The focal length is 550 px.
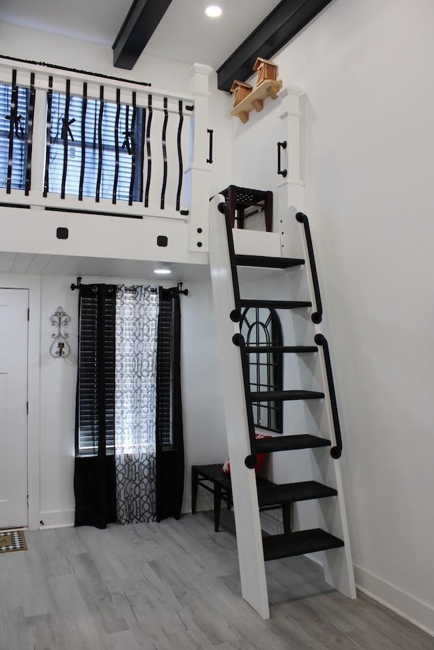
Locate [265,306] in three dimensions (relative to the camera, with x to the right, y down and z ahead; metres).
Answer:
(0.31, -0.12, 3.48)

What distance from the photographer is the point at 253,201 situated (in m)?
4.58

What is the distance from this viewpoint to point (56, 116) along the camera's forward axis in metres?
5.02

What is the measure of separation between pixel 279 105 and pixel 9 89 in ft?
7.72

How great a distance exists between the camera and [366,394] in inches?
135

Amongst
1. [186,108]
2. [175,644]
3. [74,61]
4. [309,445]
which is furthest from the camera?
[74,61]

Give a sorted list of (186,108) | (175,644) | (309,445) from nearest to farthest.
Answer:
1. (175,644)
2. (309,445)
3. (186,108)

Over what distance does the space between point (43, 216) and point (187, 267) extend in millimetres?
1130

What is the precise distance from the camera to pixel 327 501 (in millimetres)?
3418

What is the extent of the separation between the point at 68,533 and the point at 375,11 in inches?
175

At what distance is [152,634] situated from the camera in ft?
9.66

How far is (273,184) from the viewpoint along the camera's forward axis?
4.58 m

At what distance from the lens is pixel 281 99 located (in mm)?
4234

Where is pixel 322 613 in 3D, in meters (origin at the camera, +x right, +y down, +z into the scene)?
(0.60, 1.64, 3.13)

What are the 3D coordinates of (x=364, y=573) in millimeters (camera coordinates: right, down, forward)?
(918, 1544, 3426)

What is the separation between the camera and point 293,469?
14.0 feet

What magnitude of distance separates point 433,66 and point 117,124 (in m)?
1.94

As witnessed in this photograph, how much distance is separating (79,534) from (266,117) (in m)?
3.86

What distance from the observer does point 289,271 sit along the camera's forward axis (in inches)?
150

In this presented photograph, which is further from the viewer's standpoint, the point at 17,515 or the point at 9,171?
the point at 17,515

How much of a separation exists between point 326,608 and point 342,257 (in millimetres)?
2152

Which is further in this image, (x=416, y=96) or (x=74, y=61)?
(x=74, y=61)

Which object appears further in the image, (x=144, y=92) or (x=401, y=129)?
(x=144, y=92)
